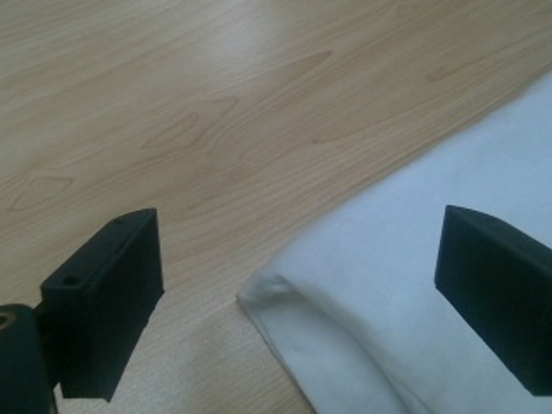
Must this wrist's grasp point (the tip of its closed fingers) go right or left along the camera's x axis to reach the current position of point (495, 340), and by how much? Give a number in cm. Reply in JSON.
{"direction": "right", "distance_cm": 4.2}

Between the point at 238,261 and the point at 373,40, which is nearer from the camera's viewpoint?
the point at 238,261

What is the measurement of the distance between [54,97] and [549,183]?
274 millimetres

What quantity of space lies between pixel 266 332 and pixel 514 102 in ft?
0.631

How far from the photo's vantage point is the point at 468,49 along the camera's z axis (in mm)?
250

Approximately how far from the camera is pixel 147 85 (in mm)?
219

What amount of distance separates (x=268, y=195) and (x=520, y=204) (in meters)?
0.126

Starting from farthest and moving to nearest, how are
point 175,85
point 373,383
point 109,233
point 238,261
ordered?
point 175,85 → point 238,261 → point 373,383 → point 109,233

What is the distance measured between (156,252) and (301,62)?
180 mm

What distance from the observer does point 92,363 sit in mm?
65

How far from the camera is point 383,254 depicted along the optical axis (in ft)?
0.552

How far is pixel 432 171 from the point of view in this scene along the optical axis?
7.55 inches

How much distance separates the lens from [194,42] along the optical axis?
0.784 ft

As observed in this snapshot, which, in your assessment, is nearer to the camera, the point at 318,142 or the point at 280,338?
the point at 280,338

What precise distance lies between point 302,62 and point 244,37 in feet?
0.144

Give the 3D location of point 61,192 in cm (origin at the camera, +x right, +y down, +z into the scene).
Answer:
(-10.7, -0.7, 18.1)

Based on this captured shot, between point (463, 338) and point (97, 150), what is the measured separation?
19.5cm

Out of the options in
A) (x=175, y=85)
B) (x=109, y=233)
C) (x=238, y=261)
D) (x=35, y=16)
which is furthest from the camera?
(x=35, y=16)

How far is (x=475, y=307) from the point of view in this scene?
89 millimetres

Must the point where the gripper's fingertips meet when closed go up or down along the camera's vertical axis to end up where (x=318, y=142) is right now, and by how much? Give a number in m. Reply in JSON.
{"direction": "up", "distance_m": 0.043}

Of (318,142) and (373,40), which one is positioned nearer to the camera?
(318,142)

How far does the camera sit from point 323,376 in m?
0.148

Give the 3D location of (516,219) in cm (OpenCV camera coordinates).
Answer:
(11.7, 0.6, 18.6)

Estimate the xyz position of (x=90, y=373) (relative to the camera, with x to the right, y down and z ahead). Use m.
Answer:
(-0.033, 0.030, 0.066)

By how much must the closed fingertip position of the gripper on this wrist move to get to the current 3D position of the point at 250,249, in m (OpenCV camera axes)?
(-0.017, 0.012, 0.059)

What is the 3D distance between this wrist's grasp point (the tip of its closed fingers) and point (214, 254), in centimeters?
6.7

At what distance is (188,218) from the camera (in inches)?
7.01
